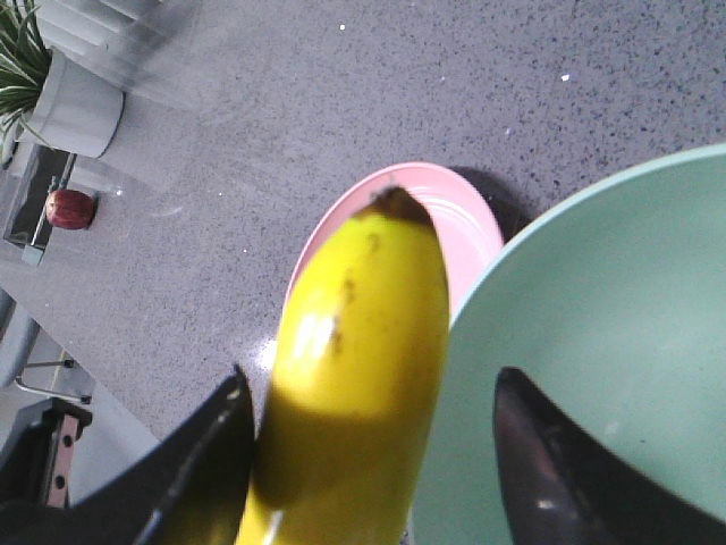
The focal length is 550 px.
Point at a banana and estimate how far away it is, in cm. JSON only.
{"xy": [364, 326], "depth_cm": 10.0}
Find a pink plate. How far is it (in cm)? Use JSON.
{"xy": [470, 235], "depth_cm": 32.7}
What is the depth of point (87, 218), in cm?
100.7
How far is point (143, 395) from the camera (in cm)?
62.6
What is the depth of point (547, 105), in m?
0.330
